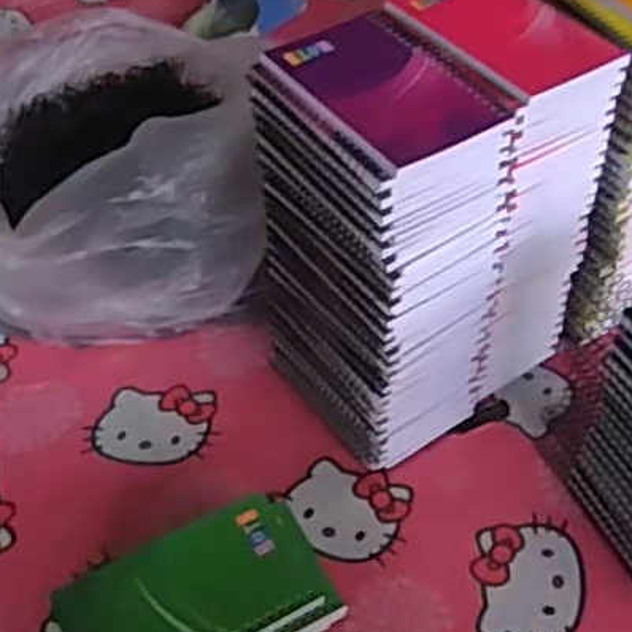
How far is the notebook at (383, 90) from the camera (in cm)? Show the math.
Edges: (257, 69), (509, 117)
Physical size: about 14.3 cm
Size in pixels = sqrt((509 - 257)^2 + (117 - 69)^2) = 257 px
Focal length: about 950 px
Distance = focal length * physical size / size in pixels = 950 * 14.3 / 257 = 52.9 cm
